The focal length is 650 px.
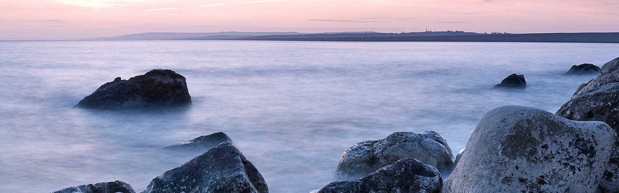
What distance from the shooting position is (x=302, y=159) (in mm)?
11791

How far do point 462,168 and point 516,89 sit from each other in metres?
17.4

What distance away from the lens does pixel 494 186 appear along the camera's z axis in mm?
4461

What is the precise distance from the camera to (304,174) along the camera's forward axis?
10.6 meters

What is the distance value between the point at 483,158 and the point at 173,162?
8.02 meters

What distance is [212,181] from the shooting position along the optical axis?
6.99 metres

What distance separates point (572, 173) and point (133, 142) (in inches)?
415

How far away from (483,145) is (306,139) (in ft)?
31.1

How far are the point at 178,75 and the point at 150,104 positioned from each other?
1.48m

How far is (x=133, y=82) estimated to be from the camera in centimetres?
1688

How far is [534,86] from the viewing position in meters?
22.3

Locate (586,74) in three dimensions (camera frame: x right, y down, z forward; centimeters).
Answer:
(1062, -84, 2393)

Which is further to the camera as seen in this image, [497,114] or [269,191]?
[269,191]

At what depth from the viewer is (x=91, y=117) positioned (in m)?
16.6

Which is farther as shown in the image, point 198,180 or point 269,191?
point 269,191

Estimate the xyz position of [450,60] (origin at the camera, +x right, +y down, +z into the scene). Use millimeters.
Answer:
(8877, -2245, 39852)

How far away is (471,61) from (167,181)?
108 feet

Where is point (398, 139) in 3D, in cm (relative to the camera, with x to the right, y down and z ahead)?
(120, 57, 859)

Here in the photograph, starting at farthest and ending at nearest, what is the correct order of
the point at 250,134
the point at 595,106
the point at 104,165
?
1. the point at 250,134
2. the point at 104,165
3. the point at 595,106

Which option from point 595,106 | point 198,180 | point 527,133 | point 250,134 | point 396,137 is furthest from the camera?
point 250,134

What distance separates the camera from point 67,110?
1843cm

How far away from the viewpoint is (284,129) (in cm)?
1536

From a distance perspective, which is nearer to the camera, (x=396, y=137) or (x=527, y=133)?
(x=527, y=133)
